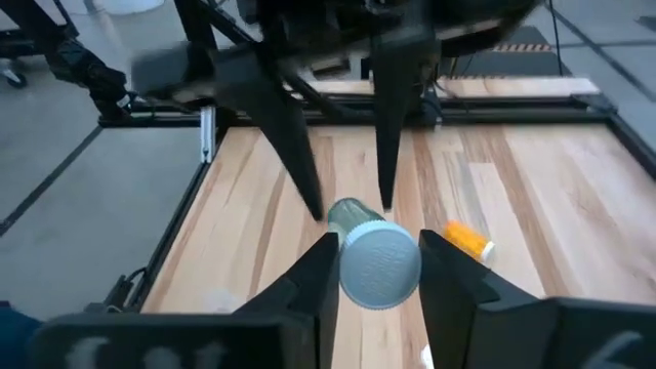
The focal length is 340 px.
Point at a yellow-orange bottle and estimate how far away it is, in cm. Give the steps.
Position in the image: (470, 239)
Opposite edges: (446, 224), (490, 254)
Span in pixels = √((490 − 446)² + (254 − 224)²) = 53 px
Real span ≈ 6.9 cm
Distance from the camera = focal length × real span / span in pixels = 340 × 6.9 / 53 = 44.3 cm
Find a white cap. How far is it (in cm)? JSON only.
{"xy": [381, 263], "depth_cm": 9.5}
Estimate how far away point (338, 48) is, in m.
0.17
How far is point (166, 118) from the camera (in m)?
0.70
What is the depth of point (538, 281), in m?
0.41
